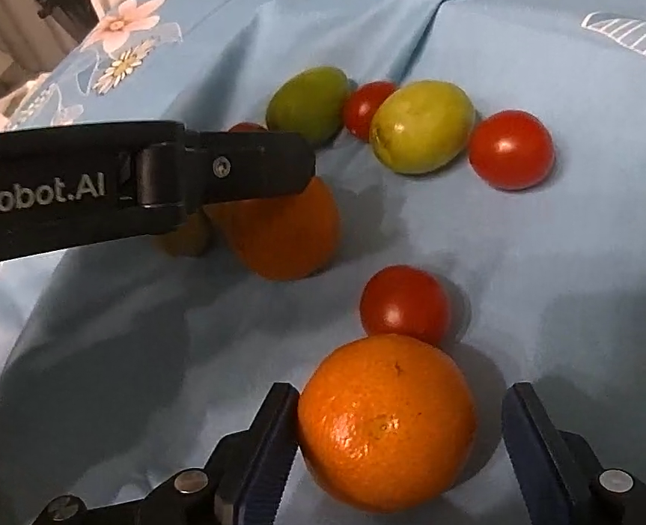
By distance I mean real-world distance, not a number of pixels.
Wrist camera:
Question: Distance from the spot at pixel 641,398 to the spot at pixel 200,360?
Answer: about 14.8 cm

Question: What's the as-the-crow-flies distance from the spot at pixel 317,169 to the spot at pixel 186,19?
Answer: about 26.1 cm

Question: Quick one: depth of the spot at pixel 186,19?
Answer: about 35.4 cm

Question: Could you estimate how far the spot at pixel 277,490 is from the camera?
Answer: about 9.0 cm

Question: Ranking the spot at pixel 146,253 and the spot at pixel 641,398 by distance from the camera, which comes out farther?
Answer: the spot at pixel 146,253

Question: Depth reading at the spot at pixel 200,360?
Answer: about 16.4 cm

